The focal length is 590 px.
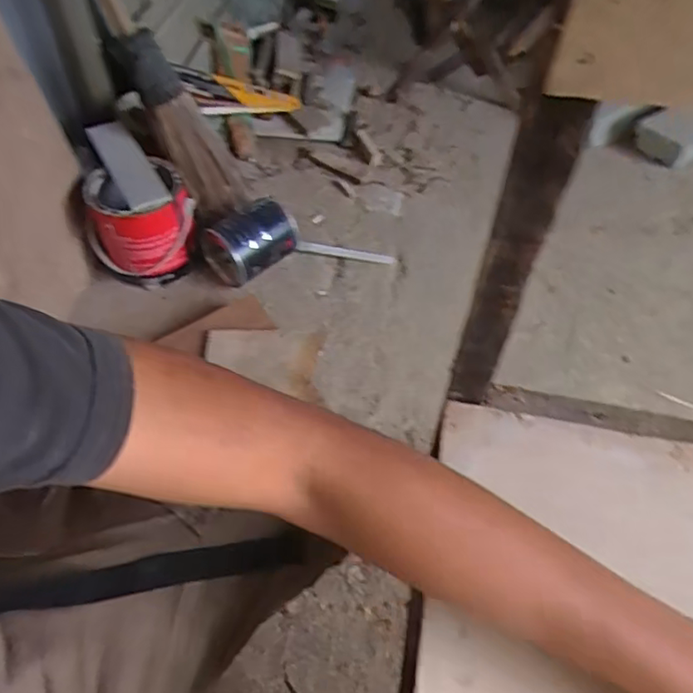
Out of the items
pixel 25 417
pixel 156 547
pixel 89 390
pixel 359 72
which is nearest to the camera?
pixel 25 417

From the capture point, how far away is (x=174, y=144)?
979mm

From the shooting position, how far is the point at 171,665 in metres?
0.429

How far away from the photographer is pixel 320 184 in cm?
119.2

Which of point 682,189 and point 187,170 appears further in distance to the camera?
point 682,189

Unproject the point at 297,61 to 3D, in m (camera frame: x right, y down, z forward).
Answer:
(-0.118, -0.681, 1.407)

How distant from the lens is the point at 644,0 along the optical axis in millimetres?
226

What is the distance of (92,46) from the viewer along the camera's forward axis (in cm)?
107.1

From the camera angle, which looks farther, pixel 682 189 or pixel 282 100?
pixel 282 100

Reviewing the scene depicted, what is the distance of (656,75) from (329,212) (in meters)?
0.921

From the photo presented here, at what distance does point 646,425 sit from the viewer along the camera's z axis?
0.460 m

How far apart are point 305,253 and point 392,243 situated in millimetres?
164

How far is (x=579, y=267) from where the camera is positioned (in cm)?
107.9

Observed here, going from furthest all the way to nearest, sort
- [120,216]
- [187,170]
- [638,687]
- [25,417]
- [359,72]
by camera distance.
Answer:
[359,72]
[187,170]
[120,216]
[638,687]
[25,417]

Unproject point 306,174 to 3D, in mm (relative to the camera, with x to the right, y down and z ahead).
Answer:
(-83, -356, 1215)

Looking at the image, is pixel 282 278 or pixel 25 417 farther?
pixel 282 278

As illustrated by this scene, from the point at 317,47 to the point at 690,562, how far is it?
5.115 ft

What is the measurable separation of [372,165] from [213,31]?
1.626 feet

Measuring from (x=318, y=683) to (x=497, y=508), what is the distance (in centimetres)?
47.1

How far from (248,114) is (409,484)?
114.9 centimetres

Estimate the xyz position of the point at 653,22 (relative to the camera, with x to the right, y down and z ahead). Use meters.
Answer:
(0.122, -0.129, 0.234)

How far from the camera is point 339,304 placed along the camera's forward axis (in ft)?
3.212

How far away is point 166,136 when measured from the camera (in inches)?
38.09
